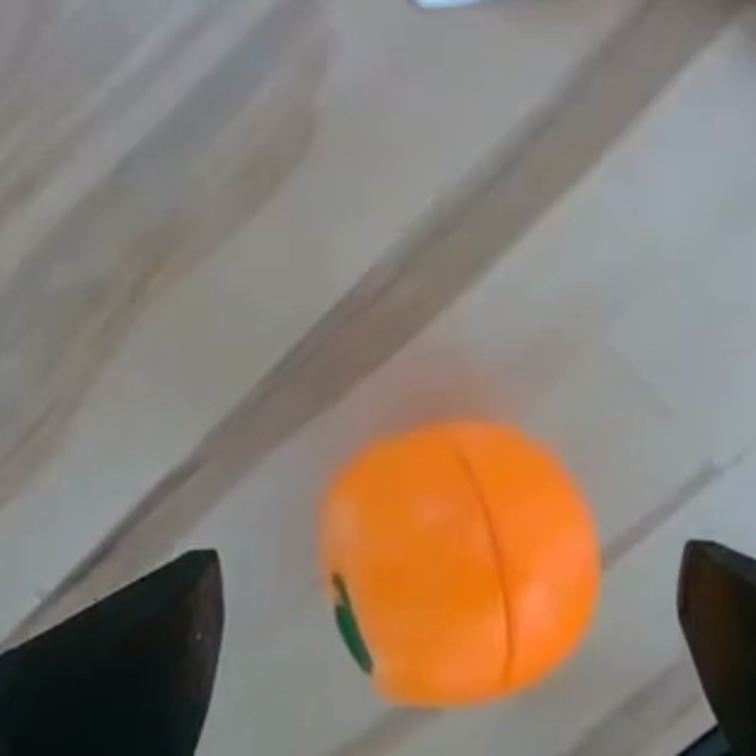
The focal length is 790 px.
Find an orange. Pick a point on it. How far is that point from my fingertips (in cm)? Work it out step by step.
Where the fingertips would meet: at (449, 582), depth ≈ 11.0 cm
Orange: at (459, 594), depth ≈ 12.8 cm
Forward = object depth - fingertip depth = 12.8 - 11.0 = 1.8 cm
Right of the fingertips ≈ 0.3 cm
Down from the fingertips ≈ 0.5 cm
Straight-line distance = √(forward² + right² + down²) = √(1.8² + 0.3² + 0.5²) = 1.9 cm
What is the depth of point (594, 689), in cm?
19.4
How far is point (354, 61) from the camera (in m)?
0.146
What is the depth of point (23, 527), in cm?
17.1
